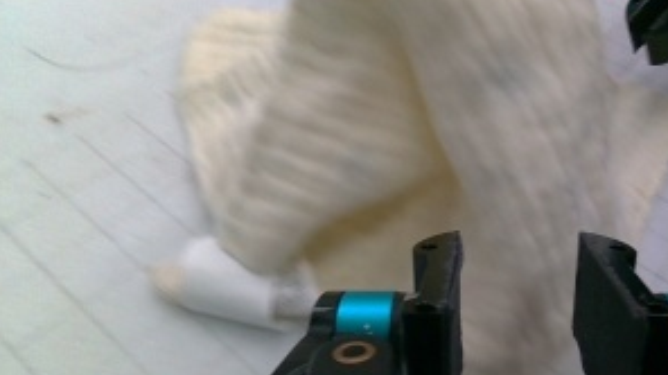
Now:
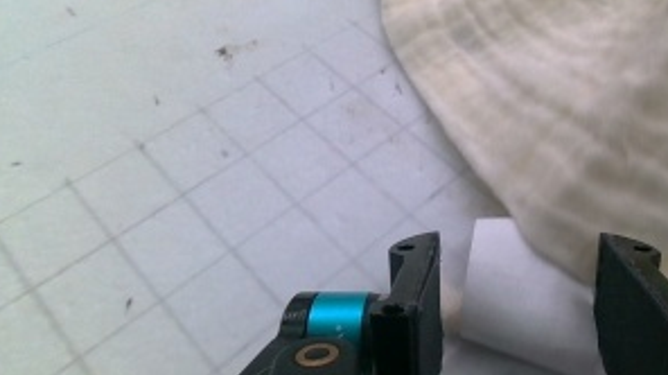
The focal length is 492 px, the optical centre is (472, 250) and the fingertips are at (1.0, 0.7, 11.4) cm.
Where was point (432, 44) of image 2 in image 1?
[205, 102]
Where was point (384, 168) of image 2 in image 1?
[174, 198]
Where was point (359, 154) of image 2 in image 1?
[156, 189]
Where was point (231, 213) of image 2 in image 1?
[43, 239]
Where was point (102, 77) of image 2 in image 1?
out of view
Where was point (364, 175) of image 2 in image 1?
[156, 203]
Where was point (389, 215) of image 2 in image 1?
[174, 232]
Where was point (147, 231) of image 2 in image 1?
out of view
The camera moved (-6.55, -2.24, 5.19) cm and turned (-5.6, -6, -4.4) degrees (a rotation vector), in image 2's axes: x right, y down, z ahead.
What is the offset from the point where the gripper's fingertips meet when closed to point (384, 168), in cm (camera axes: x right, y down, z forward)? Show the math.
Same point in image 1: (174, 198)
Lens distortion: small
Without the rotation = (174, 198) rotated by (5.6, 6, 4.4) degrees = (243, 133)
Parallax in x = 243 − 384 = -141 px
Pixels from centre = 243 − 472 = -229 px
Depth = (focal length × move right − pixels from centre × move ahead) ÷ parallax = (492 × (-6.55) − (-229) × 5.19) ÷ (-141) = (-3222.6 − (-1188.51)) ÷ (-141) = -2034.09 ÷ (-141) = 14.4 cm
Right of the camera = (x − centre x) × depth ÷ focal length = (384 − 472) × 14.4 ÷ 492 = -2.6 cm
Down from the camera = (y − centre y) × depth ÷ focal length = (168 − 250) × 14.4 ÷ 492 = -2.4 cm
From the fingertips = (right, down, depth) − fingertips = (-2.6, -2.4, 14.4) − (1.0, 0.7, 11.4) = (-3.6, -3.1, 3.0) cm
Is that point where the fingertips would close? no
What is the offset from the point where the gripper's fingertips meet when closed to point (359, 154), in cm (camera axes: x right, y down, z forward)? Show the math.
Same point in image 1: (156, 189)
Lens distortion: small
Without the rotation = (156, 189) rotated by (5.6, 6, 4.4) degrees = (226, 123)
Parallax in x = 226 − 359 = -133 px
Pixels from centre = 226 − 472 = -246 px
Depth = (focal length × move right − pixels from centre × move ahead) ÷ parallax = (492 × (-6.55) − (-246) × 5.19) ÷ (-133) = (-3222.6 − (-1276.74)) ÷ (-133) = -1945.86 ÷ (-133) = 14.6 cm
Right of the camera = (x − centre x) × depth ÷ focal length = (359 − 472) × 14.6 ÷ 492 = -3.4 cm
Down from the camera = (y − centre y) × depth ÷ focal length = (154 − 250) × 14.6 ÷ 492 = -2.8 cm
From the fingertips = (right, down, depth) − fingertips = (-3.4, -2.8, 14.6) − (1.0, 0.7, 11.4) = (-4.4, -3.5, 3.2) cm
Is that point where the fingertips would close? no
